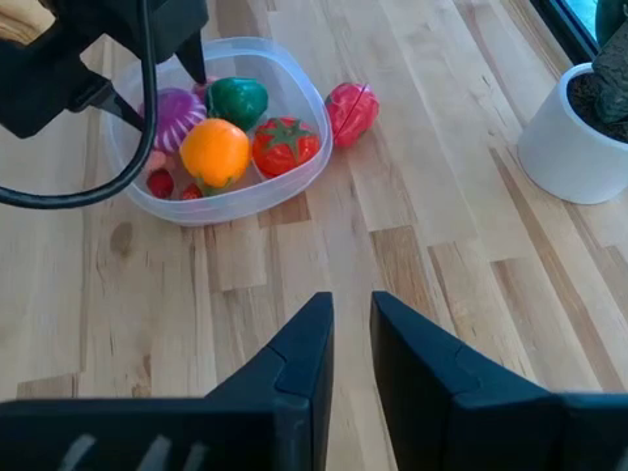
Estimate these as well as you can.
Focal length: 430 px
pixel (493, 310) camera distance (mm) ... 332
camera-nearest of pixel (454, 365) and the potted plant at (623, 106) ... pixel (454, 365)
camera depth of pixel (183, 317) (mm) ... 319
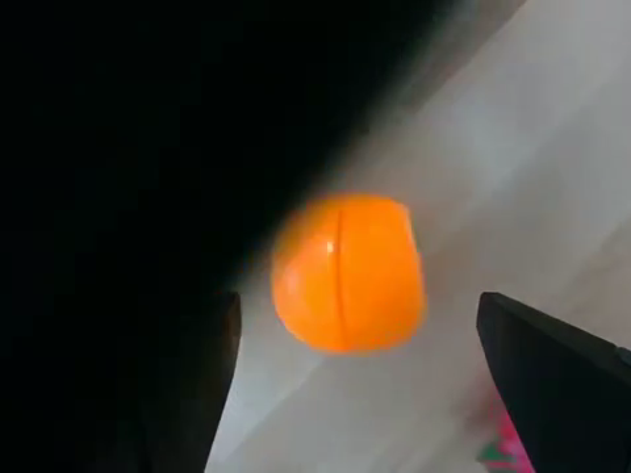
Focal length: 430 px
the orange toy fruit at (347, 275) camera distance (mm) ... 121
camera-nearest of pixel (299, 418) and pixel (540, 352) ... pixel (540, 352)
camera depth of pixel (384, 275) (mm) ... 123
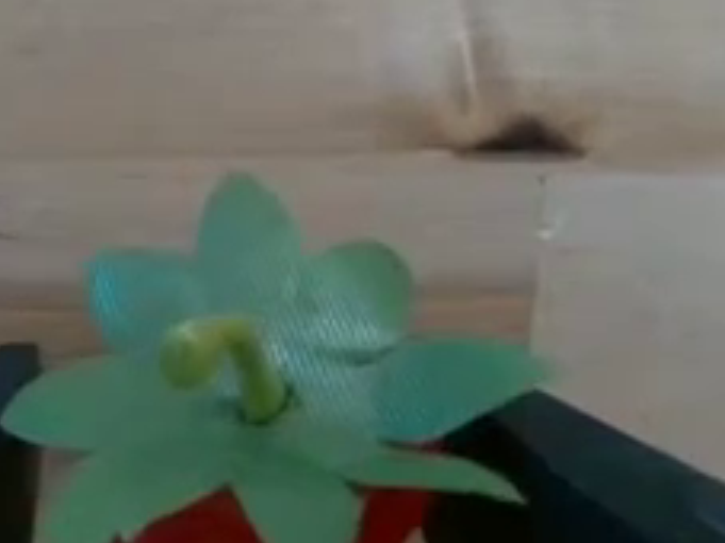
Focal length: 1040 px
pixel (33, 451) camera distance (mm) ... 92
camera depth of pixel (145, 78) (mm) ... 106
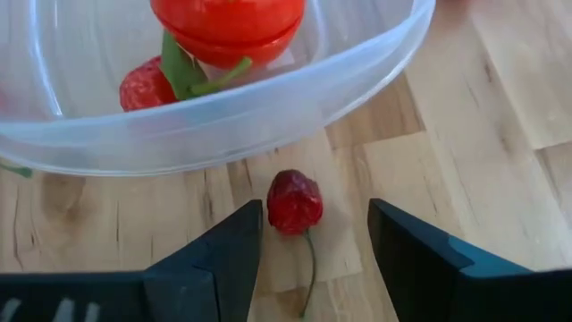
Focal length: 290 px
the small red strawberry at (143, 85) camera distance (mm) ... 91
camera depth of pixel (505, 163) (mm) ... 128
